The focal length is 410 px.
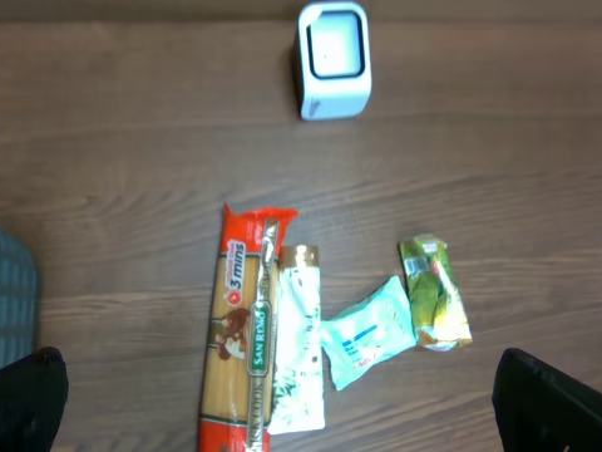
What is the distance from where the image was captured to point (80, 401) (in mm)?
439

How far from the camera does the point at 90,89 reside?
522mm

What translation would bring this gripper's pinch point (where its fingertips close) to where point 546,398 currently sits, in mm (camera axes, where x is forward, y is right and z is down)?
(-19, 52, -3)

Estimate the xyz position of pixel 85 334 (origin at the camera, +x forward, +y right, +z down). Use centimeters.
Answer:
(45.5, -25.0, 12.6)

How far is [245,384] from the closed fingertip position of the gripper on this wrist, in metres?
0.371

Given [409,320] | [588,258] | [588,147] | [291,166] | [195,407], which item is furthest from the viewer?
[588,147]

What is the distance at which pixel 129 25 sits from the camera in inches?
21.76

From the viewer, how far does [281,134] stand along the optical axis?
0.555 m

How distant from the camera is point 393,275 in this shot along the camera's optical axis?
0.536m

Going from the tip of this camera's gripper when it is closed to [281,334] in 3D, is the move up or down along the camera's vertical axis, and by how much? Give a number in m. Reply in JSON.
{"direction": "down", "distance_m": 0.088}

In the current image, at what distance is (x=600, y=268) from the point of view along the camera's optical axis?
1.945 feet

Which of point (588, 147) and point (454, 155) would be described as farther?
point (588, 147)

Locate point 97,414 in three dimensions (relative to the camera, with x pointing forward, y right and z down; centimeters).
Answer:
(43.8, -22.9, 21.2)

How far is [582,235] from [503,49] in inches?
11.97

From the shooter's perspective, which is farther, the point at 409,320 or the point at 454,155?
the point at 454,155

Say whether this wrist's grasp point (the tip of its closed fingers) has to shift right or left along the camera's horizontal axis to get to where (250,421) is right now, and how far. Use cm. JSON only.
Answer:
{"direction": "left", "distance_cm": 4.7}

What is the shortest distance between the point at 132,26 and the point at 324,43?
0.273 metres

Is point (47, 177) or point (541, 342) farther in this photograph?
point (541, 342)

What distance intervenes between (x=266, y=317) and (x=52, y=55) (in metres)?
0.450

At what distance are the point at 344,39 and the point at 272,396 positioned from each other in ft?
1.422

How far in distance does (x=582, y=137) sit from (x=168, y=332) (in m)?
0.657

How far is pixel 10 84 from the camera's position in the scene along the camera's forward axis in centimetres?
50.5

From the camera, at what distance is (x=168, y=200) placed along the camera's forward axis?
19.97 inches

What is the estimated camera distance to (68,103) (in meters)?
0.513

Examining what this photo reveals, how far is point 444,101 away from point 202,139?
35.7 centimetres

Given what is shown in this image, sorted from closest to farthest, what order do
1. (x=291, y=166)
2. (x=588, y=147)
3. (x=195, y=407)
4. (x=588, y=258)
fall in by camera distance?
1. (x=195, y=407)
2. (x=291, y=166)
3. (x=588, y=258)
4. (x=588, y=147)

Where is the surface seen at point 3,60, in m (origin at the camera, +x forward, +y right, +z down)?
(0.510, -0.395, -0.219)
